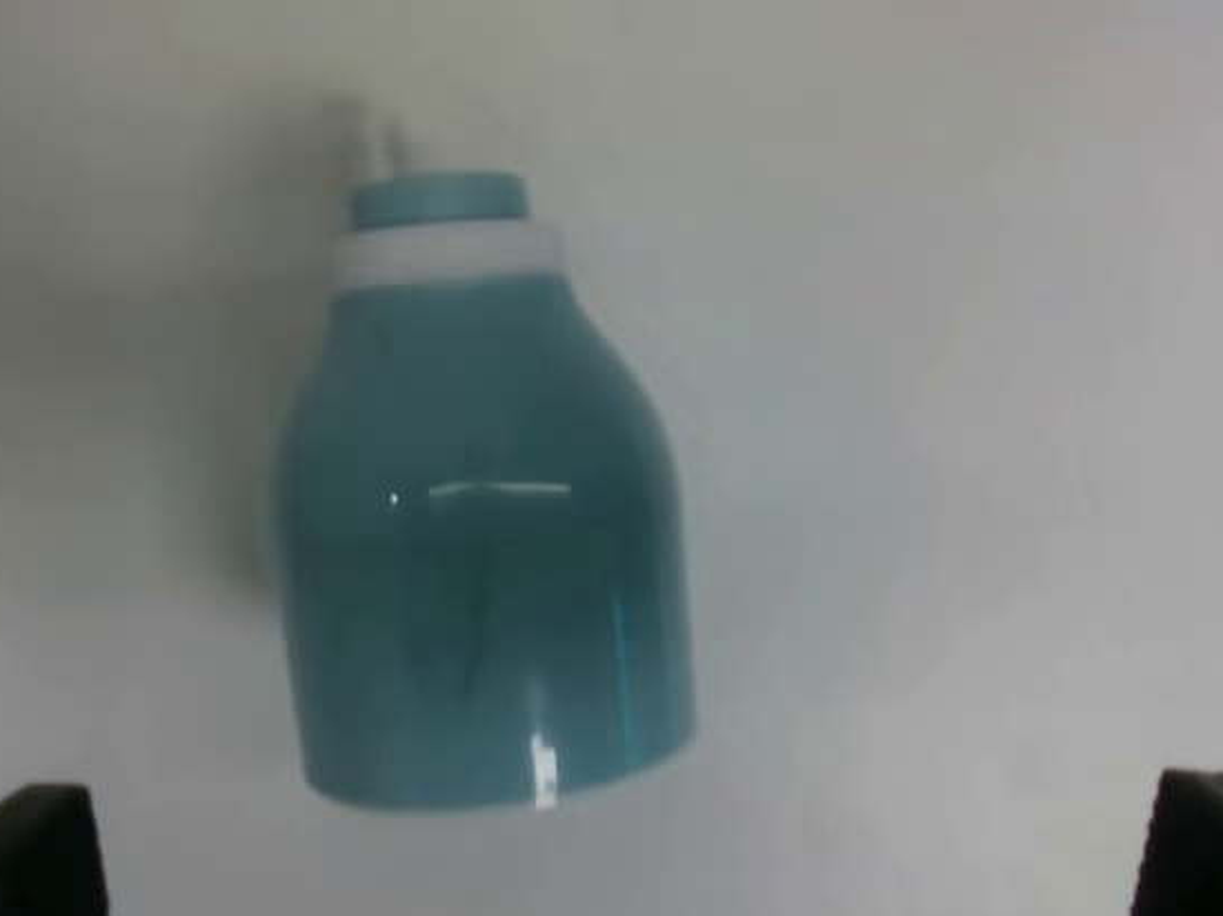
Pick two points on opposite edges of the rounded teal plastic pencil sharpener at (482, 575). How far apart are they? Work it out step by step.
Physical span: about 8.8 cm
Edges: (455, 170), (498, 802)
Apparent span = sqrt((498 - 455)^2 + (802 - 170)^2) = 633 px
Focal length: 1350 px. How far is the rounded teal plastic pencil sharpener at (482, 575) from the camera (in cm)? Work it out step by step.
Distance from the camera = focal length * physical span / apparent span = 1350 * 8.8 / 633 = 18.8 cm
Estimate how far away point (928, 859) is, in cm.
28.2
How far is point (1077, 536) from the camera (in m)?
0.279
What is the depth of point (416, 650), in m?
0.179
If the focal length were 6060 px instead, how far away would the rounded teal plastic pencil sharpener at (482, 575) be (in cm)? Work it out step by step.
Distance from the camera = focal length * physical span / apparent span = 6060 * 8.8 / 633 = 84.2 cm
